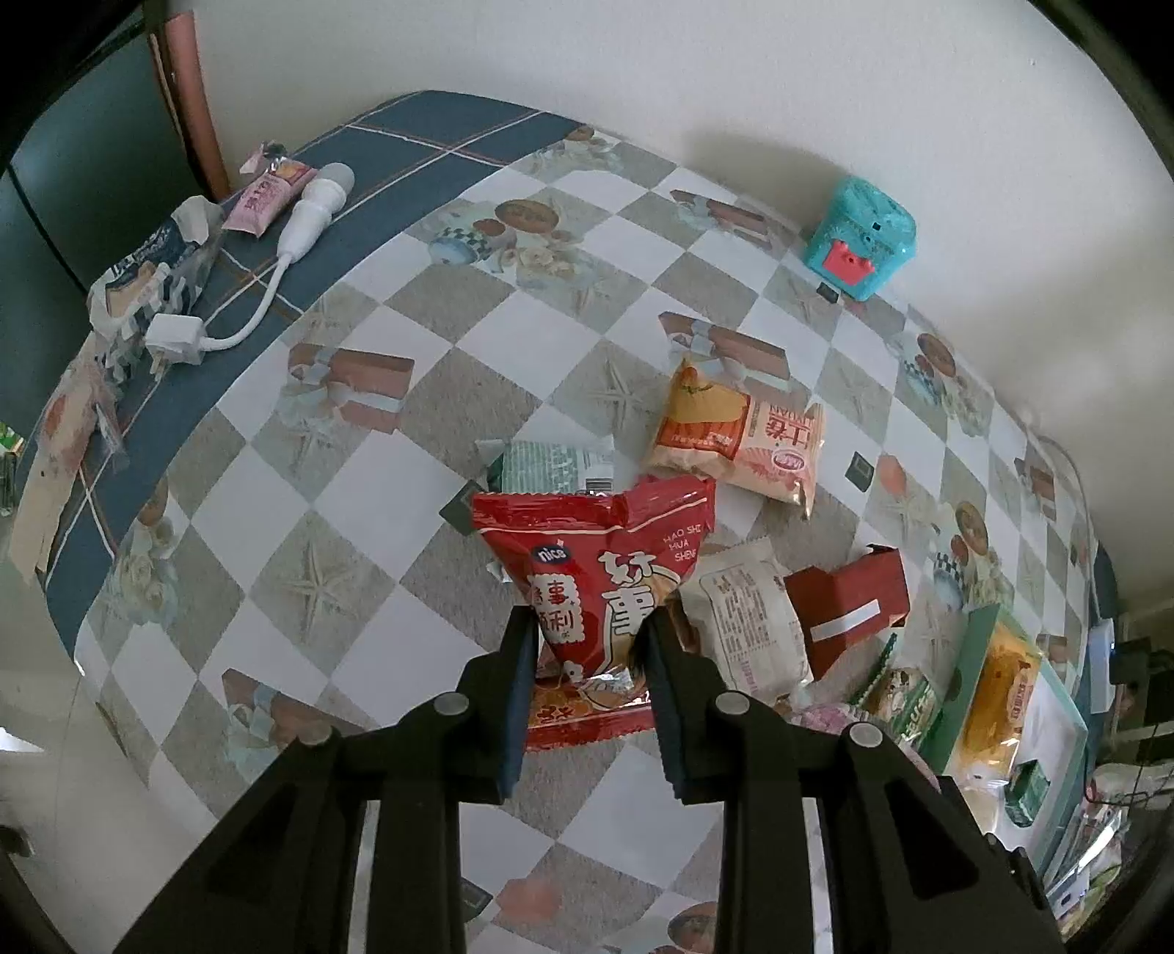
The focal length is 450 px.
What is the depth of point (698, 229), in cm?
32.0
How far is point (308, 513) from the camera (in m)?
0.206
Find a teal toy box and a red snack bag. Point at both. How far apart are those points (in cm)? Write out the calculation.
Teal toy box: pixel (866, 236), depth ≈ 25.9 cm
Red snack bag: pixel (593, 564), depth ≈ 11.9 cm
Gap across the image ≈ 31.8 cm
Depth gap = 25.9 - 11.9 = 14.0 cm
Straight-line distance = √(gap across the image² + depth gap²) = √(31.8² + 14.0²) = 34.7 cm
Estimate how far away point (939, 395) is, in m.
0.306
